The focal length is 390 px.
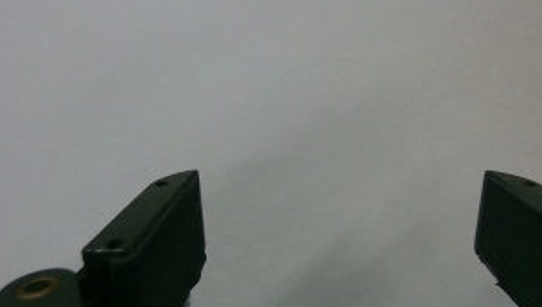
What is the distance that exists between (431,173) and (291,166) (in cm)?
5.8

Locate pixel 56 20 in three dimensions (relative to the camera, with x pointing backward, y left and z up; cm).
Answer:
(-25.2, 12.9, 8.0)

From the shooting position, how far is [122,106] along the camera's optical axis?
0.20 metres

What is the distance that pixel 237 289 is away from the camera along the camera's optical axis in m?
0.14

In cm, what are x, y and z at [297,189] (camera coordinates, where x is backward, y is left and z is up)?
(-15.9, -1.1, -1.5)

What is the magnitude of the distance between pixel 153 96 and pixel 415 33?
0.453ft

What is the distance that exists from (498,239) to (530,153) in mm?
87

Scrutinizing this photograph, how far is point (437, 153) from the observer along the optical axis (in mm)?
158

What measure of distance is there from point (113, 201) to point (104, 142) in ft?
0.11

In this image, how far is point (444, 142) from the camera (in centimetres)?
16.0

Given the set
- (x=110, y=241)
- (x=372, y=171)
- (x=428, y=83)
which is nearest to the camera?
(x=110, y=241)

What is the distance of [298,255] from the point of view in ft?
0.47

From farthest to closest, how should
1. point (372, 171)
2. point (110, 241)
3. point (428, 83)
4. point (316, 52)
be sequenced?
point (316, 52) → point (428, 83) → point (372, 171) → point (110, 241)

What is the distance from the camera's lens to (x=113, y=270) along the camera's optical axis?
0.218ft

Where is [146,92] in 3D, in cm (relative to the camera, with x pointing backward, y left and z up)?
(-20.5, 6.2, 3.1)

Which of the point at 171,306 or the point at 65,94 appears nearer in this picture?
the point at 171,306

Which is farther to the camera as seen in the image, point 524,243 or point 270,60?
point 270,60

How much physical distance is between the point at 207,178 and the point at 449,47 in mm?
135

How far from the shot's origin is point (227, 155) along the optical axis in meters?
0.17

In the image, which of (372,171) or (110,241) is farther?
(372,171)

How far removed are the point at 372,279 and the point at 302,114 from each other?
0.08 m

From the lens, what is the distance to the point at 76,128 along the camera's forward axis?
198mm

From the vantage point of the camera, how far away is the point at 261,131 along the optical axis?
17.9 cm
